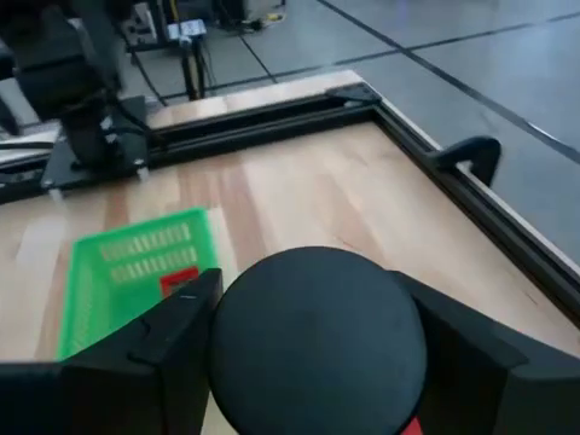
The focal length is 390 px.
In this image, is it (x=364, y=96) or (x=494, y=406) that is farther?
(x=364, y=96)

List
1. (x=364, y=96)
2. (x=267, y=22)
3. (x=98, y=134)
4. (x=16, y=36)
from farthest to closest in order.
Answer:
(x=267, y=22), (x=364, y=96), (x=98, y=134), (x=16, y=36)

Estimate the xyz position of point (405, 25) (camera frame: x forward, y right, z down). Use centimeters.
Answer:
(309.3, 88.7, -148.4)

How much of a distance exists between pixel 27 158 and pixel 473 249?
542 millimetres

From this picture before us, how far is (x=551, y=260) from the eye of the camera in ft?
1.045

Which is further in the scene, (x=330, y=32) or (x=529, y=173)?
(x=330, y=32)

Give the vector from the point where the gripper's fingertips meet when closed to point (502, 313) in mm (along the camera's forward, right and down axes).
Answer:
(197, 157, 54)

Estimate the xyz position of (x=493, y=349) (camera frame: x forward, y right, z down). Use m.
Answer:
(0.065, 0.033, 0.022)

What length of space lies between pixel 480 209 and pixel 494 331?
1.086 ft

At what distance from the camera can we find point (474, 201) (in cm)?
38.2

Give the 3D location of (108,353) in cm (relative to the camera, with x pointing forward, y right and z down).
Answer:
(5.9, -2.8, 2.1)

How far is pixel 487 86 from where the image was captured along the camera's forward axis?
222.6cm

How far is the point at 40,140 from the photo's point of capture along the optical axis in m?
0.575

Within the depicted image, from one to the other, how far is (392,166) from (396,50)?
8.578 ft

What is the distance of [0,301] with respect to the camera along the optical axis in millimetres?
346

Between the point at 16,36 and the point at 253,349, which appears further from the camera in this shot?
the point at 16,36

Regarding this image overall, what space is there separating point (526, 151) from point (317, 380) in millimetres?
1980

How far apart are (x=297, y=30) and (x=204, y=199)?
318.7cm

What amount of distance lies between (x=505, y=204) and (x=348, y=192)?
14.8cm

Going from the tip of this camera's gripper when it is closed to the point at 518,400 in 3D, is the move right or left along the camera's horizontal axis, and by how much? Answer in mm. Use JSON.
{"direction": "right", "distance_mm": 29}

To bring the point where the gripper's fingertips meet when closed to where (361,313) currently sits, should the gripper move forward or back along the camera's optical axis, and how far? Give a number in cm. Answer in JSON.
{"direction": "back", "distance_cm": 3.0}

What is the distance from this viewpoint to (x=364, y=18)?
3.321m

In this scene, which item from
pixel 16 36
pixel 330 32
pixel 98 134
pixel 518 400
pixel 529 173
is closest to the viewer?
pixel 518 400

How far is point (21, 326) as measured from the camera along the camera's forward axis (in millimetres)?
323

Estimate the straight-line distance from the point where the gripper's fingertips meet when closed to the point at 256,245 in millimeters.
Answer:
273

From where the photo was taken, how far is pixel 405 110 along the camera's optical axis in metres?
2.083

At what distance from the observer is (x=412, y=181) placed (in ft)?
1.430
